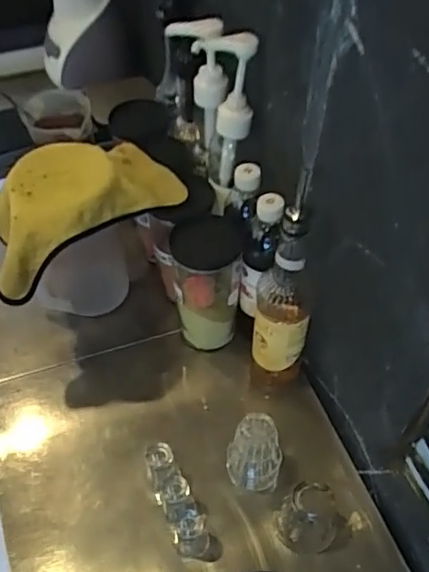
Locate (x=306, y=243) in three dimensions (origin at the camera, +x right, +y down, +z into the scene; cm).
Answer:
(10.2, -4.1, 63.2)

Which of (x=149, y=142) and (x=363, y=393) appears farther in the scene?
(x=149, y=142)

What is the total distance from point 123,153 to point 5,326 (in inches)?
12.32

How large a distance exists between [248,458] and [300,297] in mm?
213

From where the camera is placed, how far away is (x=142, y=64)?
1.214 m

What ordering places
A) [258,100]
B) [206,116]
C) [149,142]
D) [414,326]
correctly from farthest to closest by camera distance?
[149,142], [206,116], [258,100], [414,326]

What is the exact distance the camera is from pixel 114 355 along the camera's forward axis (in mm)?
830

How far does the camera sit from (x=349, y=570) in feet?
2.035

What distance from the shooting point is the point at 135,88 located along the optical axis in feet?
4.172

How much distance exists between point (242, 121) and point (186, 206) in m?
0.122

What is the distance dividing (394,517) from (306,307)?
0.932 ft

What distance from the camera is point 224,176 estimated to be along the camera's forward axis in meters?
0.788

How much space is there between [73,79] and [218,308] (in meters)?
0.748

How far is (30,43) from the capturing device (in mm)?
1329

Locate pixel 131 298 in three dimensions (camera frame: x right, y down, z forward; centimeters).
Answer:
(-13.8, 2.7, 91.5)

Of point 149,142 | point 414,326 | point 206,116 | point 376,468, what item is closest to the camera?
point 414,326

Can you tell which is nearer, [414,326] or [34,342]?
[414,326]

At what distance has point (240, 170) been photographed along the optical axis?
72.6cm

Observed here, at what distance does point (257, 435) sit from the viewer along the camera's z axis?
0.639m

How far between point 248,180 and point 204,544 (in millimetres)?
458

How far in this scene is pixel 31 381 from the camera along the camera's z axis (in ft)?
2.623

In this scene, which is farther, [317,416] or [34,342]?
[34,342]

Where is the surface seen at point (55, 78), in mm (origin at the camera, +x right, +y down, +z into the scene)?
(-342, -425, 1294)
